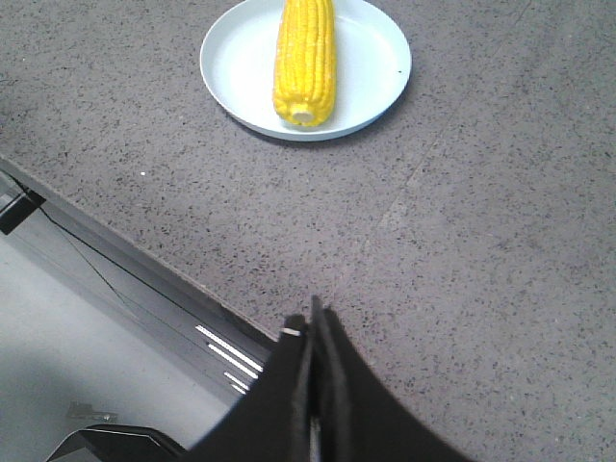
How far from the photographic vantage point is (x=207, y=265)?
335 mm

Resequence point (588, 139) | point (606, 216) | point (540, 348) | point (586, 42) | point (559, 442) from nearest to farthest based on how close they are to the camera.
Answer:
1. point (559, 442)
2. point (540, 348)
3. point (606, 216)
4. point (588, 139)
5. point (586, 42)

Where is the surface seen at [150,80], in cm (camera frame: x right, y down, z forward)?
(-13.8, -12.5, 42.7)

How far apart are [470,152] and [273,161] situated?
161mm

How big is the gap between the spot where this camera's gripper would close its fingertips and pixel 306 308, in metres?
0.205

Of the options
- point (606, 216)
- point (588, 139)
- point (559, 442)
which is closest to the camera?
point (559, 442)

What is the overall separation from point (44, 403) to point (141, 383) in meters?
0.227

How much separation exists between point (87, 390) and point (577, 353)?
115.8 centimetres

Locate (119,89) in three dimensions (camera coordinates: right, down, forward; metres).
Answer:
(-0.163, -0.115, 0.421)

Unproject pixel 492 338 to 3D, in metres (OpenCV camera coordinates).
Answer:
(0.122, 0.077, 0.311)

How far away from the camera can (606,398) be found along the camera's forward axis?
0.293m

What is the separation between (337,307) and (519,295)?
0.411 feet

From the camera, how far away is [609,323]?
0.317 m

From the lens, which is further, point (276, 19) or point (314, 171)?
point (276, 19)

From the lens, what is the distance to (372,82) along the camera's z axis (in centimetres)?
42.6

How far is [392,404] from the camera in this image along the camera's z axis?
75 mm

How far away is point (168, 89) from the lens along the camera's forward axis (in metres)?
0.421

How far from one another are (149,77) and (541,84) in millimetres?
353

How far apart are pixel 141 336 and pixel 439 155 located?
1052mm

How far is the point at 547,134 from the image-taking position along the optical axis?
40.1 centimetres

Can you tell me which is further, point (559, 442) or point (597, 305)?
point (597, 305)

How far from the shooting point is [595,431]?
28.3 cm

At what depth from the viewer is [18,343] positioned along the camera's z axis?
3.993ft

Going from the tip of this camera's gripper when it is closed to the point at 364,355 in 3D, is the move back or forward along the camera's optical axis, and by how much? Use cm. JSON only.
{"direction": "forward", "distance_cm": 18.8}

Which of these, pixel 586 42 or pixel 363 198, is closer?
pixel 363 198

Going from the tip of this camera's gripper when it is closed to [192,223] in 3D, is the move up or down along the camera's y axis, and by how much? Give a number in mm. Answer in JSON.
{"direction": "up", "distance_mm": 29}

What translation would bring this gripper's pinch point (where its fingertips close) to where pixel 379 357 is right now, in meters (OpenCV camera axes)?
(0.045, 0.056, 0.188)
